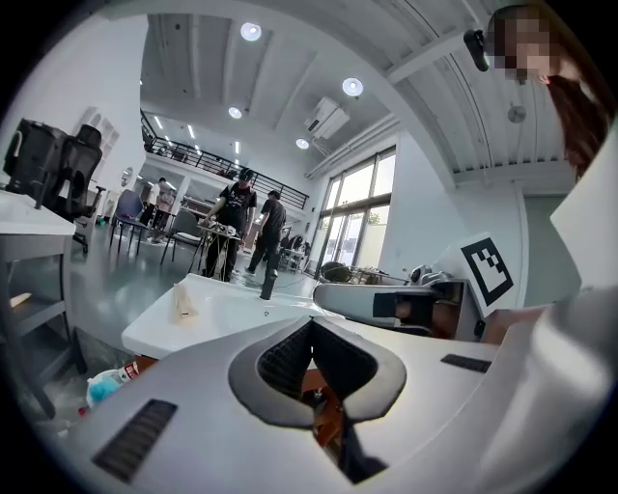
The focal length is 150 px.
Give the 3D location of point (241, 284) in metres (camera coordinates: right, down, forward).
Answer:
(-1.026, 0.584, 2.052)

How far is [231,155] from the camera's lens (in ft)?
20.225

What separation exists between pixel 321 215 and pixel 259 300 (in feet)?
18.614

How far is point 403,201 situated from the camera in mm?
2602

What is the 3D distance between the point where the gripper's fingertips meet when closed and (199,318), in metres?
0.322

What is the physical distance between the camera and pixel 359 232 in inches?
151.83

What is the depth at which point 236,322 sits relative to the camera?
0.407 metres

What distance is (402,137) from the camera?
2891mm

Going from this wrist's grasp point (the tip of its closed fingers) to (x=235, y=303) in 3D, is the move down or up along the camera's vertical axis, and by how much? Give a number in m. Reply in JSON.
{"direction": "down", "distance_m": 0.138}

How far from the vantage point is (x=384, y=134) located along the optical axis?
3.405 meters

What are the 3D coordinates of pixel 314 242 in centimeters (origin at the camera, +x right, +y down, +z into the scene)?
(16.7, -11.2, 589.0)

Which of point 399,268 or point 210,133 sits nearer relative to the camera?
point 399,268

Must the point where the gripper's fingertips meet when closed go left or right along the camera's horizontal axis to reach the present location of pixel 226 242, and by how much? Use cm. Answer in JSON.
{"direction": "left", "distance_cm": 98.4}

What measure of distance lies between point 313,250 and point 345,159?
3.679 m

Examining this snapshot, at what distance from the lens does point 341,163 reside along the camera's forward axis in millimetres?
5106

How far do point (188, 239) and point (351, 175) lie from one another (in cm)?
524.7

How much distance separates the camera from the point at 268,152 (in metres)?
5.943

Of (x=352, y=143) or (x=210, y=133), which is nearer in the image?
(x=352, y=143)

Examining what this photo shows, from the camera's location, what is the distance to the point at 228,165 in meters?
5.488

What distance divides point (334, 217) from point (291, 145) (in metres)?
4.348

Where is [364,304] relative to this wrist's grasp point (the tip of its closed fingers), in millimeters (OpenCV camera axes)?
(38, -4, 4)

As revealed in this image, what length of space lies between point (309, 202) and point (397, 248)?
5034 millimetres

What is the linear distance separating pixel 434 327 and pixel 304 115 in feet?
21.746

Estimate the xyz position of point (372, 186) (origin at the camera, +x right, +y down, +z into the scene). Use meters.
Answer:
(1.778, -1.689, 3.860)

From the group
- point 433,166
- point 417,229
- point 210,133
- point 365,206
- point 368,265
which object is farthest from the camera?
point 210,133

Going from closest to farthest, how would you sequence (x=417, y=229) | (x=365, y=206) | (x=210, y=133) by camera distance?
(x=417, y=229)
(x=365, y=206)
(x=210, y=133)

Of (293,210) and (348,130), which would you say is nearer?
(348,130)
